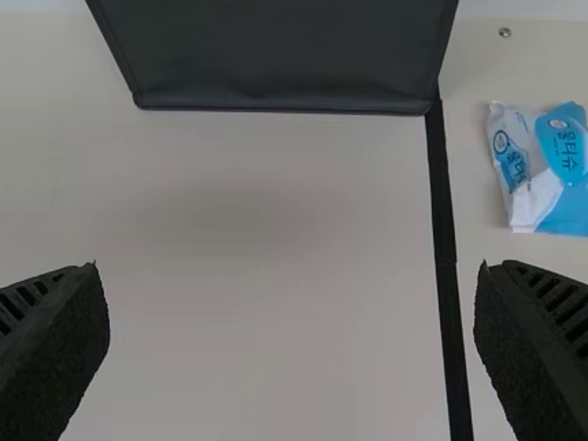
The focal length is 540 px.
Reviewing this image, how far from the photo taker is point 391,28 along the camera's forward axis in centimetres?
45.0

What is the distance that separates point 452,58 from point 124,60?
0.332 meters

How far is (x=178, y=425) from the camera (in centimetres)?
41.2

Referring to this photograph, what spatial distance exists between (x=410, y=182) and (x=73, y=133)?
1.090 ft

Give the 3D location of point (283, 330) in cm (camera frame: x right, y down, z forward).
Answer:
(-0.9, 9.1, 44.2)

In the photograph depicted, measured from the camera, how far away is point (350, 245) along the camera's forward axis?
1.560 ft

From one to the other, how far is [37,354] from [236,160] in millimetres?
442

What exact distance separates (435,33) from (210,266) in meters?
0.276

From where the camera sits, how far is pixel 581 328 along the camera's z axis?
8.5 cm

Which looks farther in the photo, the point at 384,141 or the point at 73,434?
the point at 384,141

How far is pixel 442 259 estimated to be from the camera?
0.464 metres

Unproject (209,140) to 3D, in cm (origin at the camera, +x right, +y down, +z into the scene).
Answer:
(-8.2, -7.8, 53.5)

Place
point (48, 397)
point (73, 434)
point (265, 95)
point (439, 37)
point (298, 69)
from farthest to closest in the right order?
point (265, 95) → point (298, 69) → point (439, 37) → point (73, 434) → point (48, 397)

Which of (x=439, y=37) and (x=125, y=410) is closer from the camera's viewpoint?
(x=125, y=410)

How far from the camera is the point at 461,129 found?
528mm

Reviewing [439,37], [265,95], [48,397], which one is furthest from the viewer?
[265,95]

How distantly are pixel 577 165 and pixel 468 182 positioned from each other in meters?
0.098

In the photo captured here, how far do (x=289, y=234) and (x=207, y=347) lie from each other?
0.120m

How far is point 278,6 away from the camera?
0.438 meters

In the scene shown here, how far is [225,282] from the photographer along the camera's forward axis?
465 mm

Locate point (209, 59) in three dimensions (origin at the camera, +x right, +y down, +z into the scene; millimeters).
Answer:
(-76, -145, 497)

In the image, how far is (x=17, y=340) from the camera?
0.087m

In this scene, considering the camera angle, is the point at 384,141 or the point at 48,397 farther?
the point at 384,141
